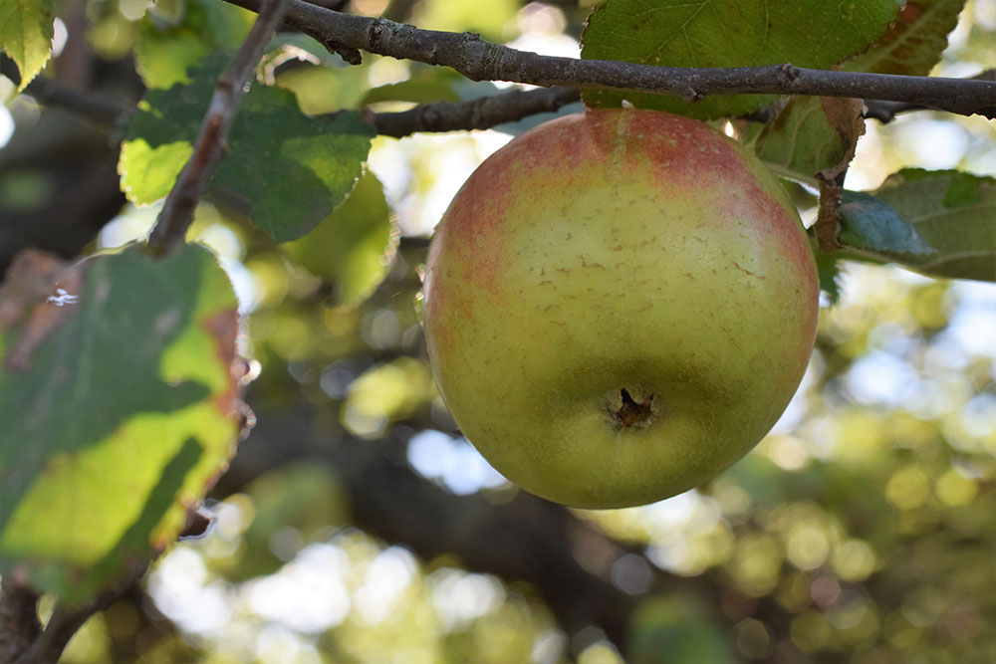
Wider than 5 cm? I mean the apple at (618, 306).
Yep.

